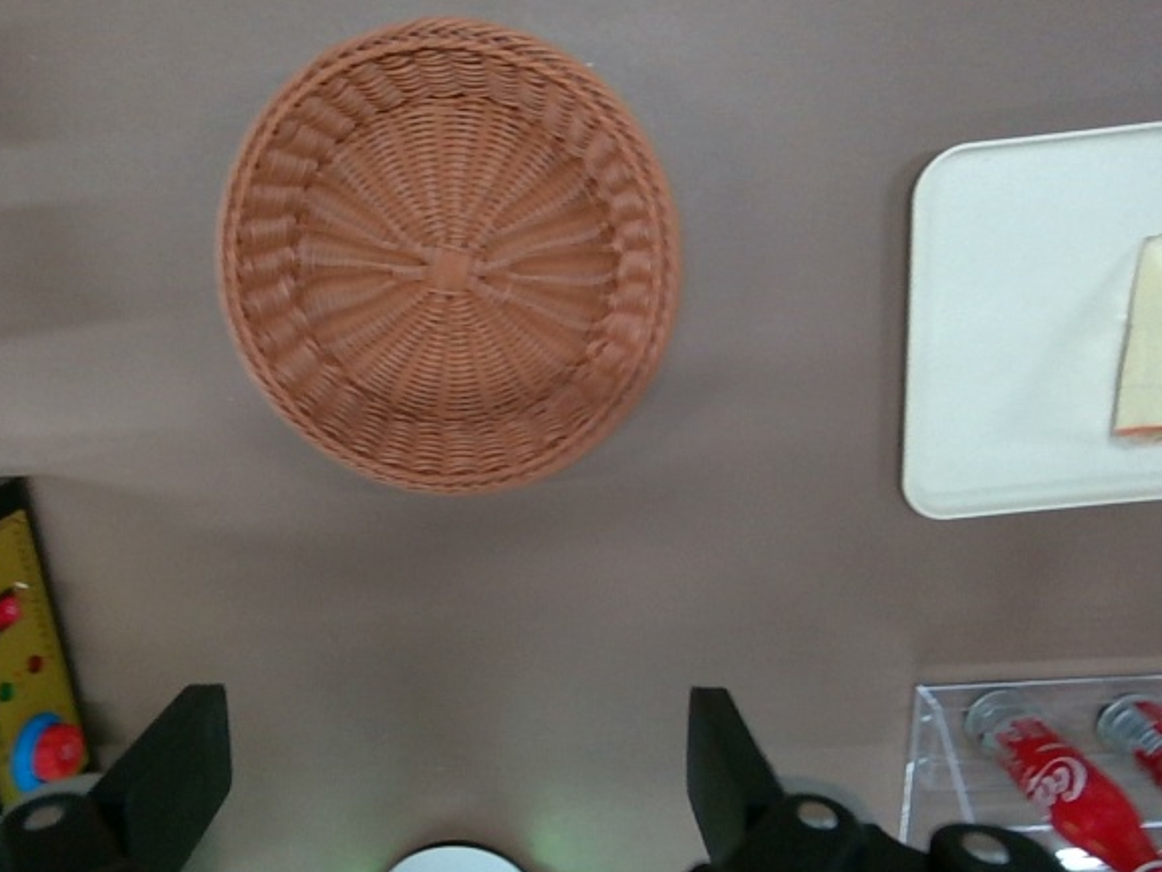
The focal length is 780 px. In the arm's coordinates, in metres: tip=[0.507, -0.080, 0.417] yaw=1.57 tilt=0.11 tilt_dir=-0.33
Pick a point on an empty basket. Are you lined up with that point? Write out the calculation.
Empty basket: at (448, 256)
Going straight down, the gripper lands at: (521, 370)
Offset right in the image ≈ -0.049 m
Offset up in the image ≈ 0.079 m
Image right, in the arm's axes = (cos(yaw), sin(yaw)) = (cos(1.57), sin(1.57)) = (0.001, 1.000)
Image up, in the arm's axes = (-sin(yaw), cos(yaw)) = (-1.000, 0.001)
Move = offset right × image right + offset up × image up = -0.049 × (0.001, 1.000) + 0.079 × (-1.000, 0.001) = (-0.079, -0.049) m
Target = tip + move = (0.507, -0.080) + (-0.079, -0.049) = (0.428, -0.129) m
Distance to move = √((-0.079)² + (-0.049)²) = 0.093 m
Lined up (within 0.02 m)? 0.093 ≥ 0.02, so no
